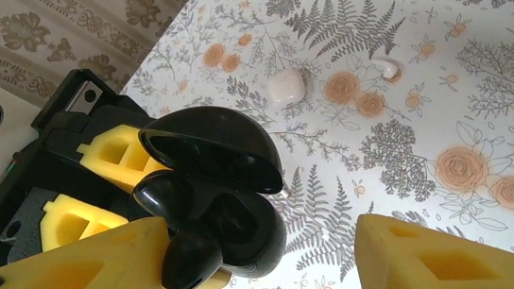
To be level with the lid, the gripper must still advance 0.6 in.
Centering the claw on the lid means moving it 0.5 in to the left and 0.7 in up.
